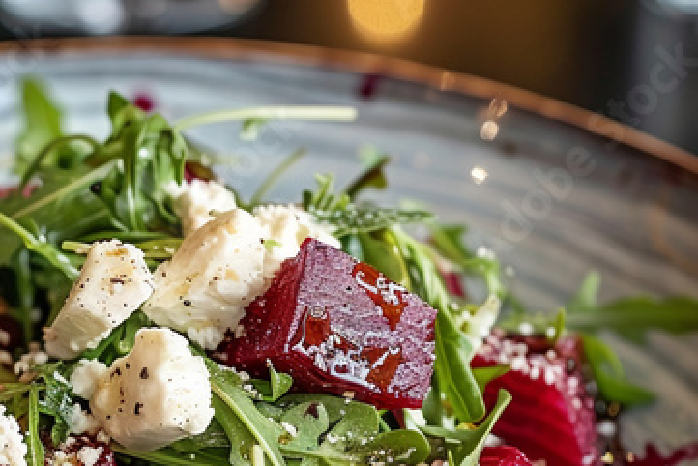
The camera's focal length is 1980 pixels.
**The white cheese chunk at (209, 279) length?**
About 26 millimeters

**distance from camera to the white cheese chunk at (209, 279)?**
About 385 millimeters

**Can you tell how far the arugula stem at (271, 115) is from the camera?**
About 460 millimeters

